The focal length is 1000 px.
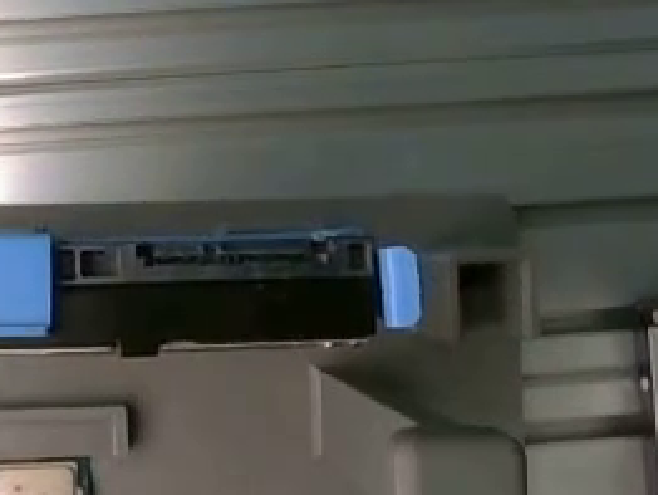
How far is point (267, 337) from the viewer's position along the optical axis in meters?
0.210

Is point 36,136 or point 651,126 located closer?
point 36,136

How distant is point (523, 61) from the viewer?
0.386 m

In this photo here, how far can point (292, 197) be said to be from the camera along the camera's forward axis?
0.368 m

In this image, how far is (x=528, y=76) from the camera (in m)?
0.387

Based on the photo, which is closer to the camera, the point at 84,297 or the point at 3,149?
the point at 84,297

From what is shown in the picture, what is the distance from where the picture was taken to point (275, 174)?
1.206 ft

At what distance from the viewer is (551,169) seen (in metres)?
0.388

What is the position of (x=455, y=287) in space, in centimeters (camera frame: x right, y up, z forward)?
(3.9, -1.3, 33.2)

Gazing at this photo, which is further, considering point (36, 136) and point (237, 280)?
point (36, 136)

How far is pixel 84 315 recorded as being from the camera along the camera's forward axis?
20.2 centimetres

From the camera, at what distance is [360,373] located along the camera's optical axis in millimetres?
367

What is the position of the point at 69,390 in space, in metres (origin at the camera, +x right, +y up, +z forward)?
(-0.092, -0.051, 0.344)

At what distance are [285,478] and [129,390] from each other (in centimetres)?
6.4

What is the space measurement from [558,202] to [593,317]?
0.045 metres

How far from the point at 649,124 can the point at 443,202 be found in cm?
8.4

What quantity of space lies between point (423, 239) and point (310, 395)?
6.9cm
